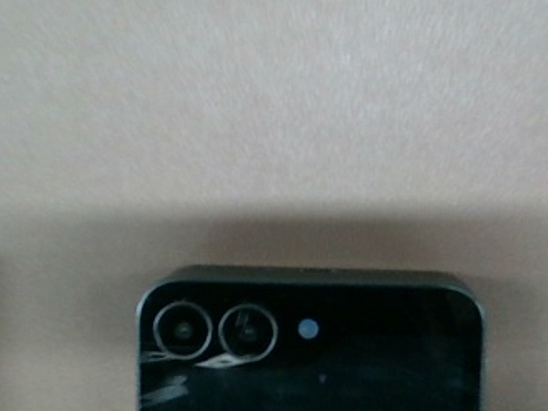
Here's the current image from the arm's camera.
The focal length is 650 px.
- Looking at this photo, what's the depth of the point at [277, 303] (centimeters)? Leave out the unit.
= 12.9
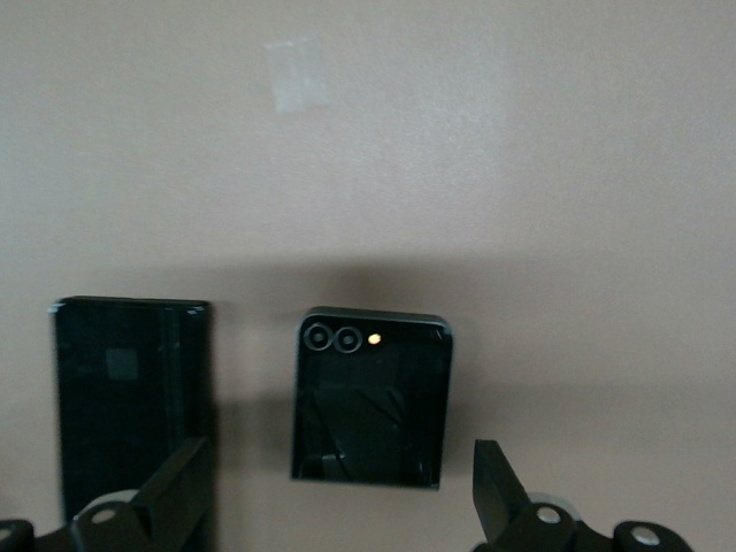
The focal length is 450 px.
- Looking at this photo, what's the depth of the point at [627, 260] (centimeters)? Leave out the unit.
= 20.9
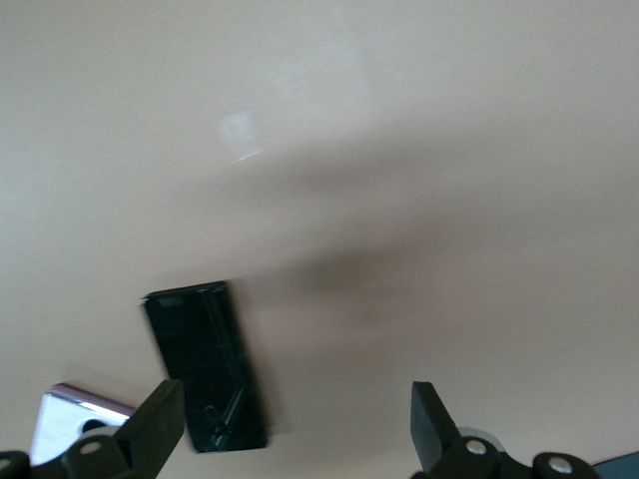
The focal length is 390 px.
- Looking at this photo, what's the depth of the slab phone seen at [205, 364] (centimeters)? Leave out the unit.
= 32.2
